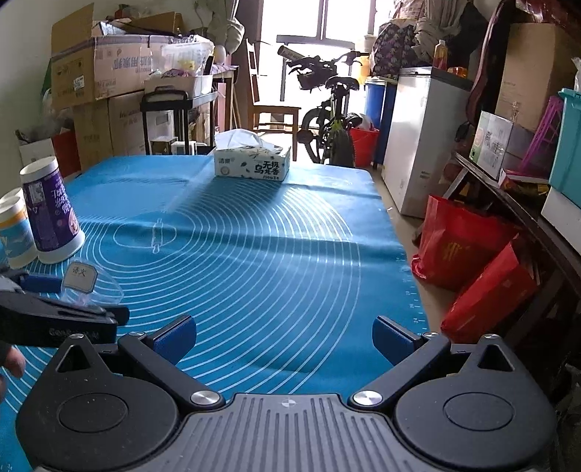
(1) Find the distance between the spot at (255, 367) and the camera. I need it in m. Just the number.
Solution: 0.184
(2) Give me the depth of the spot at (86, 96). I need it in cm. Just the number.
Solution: 60.3
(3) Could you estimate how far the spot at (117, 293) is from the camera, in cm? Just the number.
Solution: 23.1
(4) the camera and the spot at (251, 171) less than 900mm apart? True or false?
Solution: true
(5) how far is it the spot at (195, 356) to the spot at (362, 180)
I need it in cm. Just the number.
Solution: 44.8
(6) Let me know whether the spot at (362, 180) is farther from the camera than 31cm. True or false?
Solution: true
